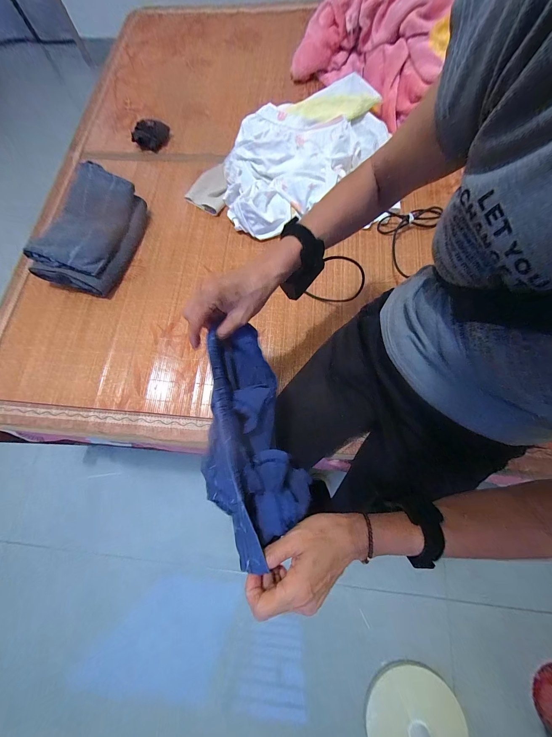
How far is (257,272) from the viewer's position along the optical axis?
1.031 ft

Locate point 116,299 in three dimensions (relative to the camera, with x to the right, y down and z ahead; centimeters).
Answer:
(-35.4, -15.4, 58.9)

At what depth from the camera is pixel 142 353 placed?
55.7 cm

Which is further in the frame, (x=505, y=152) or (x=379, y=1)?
(x=379, y=1)

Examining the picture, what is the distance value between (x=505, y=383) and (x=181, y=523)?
3.985ft

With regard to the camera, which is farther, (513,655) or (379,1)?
(513,655)

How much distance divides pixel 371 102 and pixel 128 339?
0.82 m

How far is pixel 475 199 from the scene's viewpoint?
19.2 centimetres

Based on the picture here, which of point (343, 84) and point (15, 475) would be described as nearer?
point (343, 84)

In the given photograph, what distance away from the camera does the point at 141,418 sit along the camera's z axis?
51.2 cm

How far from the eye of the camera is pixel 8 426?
0.52 m

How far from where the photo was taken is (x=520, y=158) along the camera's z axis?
0.17 meters

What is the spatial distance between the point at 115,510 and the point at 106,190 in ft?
3.60

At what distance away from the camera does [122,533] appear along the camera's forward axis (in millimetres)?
1057

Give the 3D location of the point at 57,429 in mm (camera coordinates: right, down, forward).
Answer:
(-428, 119, 518)

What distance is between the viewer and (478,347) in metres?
0.26

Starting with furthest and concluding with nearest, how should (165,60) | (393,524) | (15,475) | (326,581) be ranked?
(15,475), (165,60), (393,524), (326,581)

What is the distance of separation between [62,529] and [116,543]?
204mm

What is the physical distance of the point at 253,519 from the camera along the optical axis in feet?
0.90

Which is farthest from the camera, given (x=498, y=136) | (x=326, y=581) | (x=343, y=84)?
(x=343, y=84)

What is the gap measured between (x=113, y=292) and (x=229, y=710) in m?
1.84

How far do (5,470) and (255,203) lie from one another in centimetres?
130.0

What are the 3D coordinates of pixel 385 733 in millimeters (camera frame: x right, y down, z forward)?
(332, 1104, 802)
